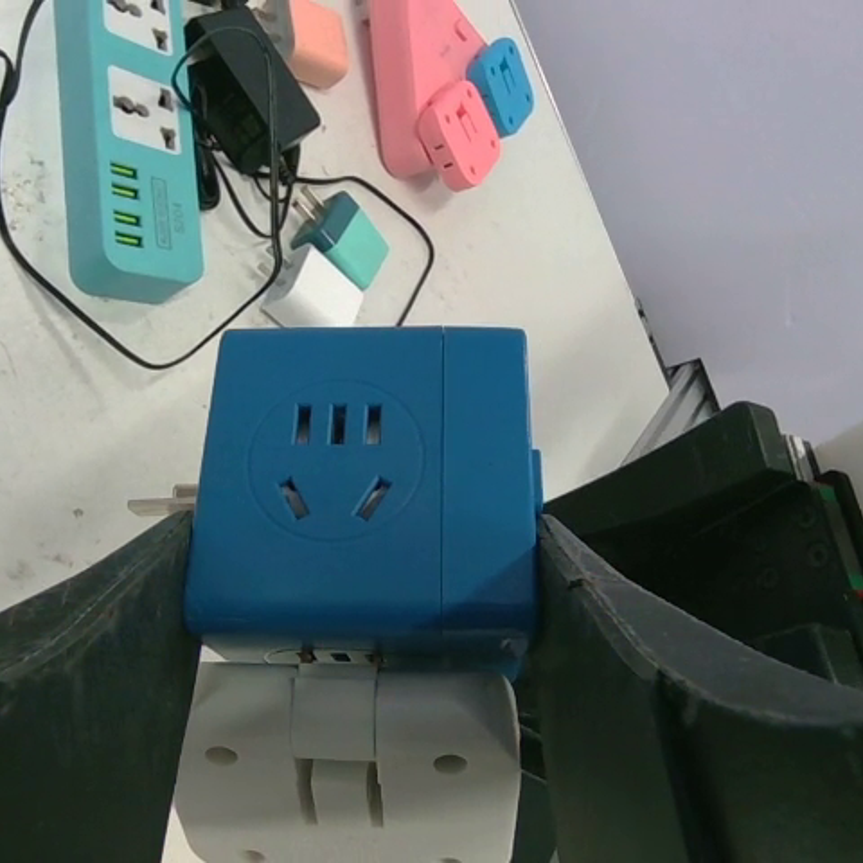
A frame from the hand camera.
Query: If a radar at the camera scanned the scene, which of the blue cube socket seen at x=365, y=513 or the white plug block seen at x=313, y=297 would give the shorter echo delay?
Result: the blue cube socket
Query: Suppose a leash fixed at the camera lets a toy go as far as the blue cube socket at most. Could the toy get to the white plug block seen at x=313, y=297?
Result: no
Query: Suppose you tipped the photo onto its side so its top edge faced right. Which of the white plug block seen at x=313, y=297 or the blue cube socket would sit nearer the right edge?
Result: the white plug block
